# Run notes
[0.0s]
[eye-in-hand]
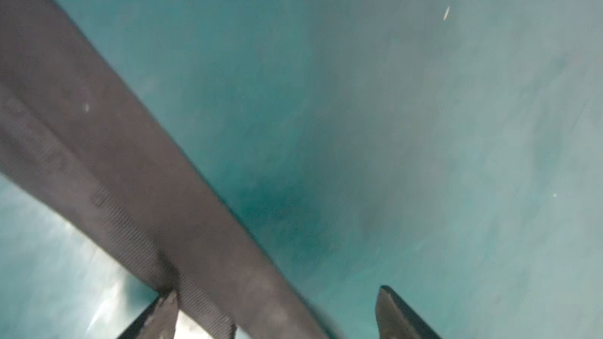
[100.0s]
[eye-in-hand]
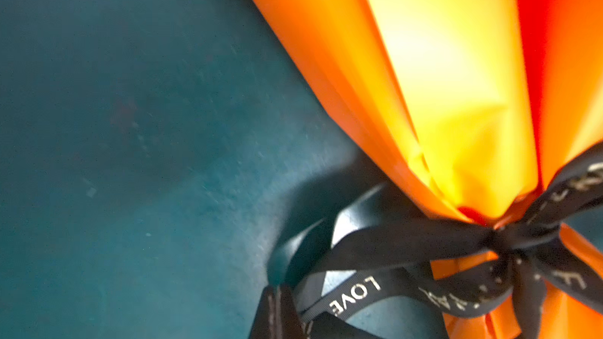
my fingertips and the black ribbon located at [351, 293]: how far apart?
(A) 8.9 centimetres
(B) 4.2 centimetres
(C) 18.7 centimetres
A
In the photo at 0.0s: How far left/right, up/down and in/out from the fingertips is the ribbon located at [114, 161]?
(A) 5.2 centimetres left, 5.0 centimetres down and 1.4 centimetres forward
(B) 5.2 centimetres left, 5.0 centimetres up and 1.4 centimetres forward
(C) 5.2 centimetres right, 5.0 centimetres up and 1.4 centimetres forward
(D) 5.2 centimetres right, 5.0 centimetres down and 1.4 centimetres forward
B
